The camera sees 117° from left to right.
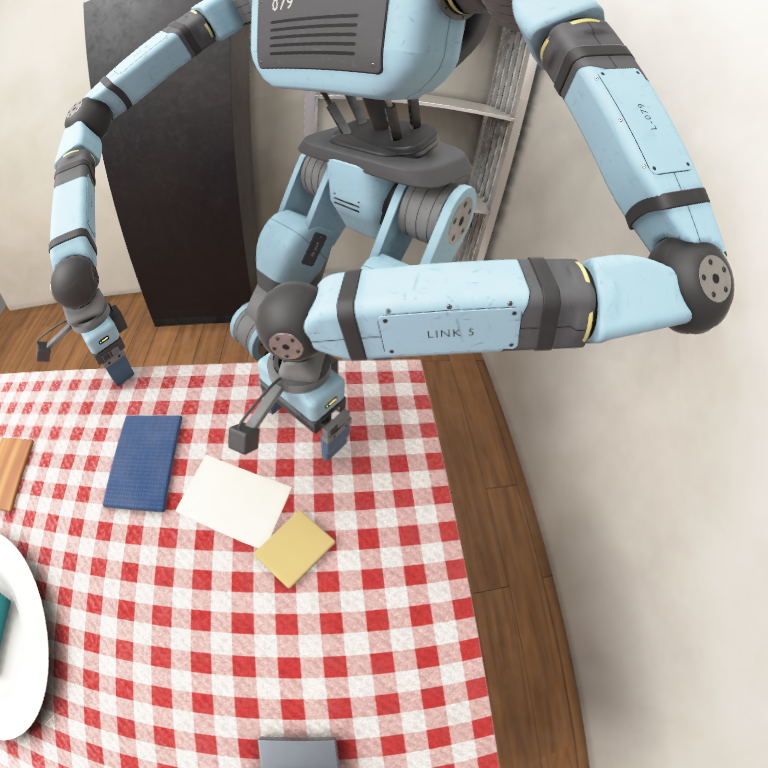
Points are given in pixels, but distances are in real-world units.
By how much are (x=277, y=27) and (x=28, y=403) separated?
0.78m

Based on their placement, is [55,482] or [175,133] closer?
[55,482]

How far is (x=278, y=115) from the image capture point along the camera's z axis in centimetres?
126.4

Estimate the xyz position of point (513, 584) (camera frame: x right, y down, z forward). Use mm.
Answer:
(428, 663, 1076)

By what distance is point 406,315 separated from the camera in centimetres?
29.7

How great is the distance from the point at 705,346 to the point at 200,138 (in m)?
1.59

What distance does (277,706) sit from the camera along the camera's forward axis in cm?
28.2

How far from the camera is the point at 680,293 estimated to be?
0.26 metres

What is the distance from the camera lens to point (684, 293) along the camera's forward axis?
25.5 cm

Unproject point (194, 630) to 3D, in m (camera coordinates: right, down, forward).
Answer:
(-0.211, 0.275, 0.321)

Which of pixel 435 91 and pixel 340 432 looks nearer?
pixel 340 432

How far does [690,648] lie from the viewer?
48.2 cm

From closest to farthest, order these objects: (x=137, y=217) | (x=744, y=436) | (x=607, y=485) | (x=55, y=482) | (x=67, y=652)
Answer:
(x=67, y=652) → (x=55, y=482) → (x=744, y=436) → (x=607, y=485) → (x=137, y=217)

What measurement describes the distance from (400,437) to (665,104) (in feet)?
3.08

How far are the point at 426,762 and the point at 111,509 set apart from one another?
0.49 meters

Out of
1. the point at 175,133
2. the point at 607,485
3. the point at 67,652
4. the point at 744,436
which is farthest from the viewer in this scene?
the point at 175,133

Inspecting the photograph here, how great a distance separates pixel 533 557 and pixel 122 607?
1.22m

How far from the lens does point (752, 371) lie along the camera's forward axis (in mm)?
448

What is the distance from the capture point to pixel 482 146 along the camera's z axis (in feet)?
4.67

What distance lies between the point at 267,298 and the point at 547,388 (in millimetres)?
1093

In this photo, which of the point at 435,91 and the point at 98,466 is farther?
the point at 435,91

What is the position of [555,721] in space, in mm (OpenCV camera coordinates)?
(539, 1062, 759)

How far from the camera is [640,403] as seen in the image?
76.3 centimetres
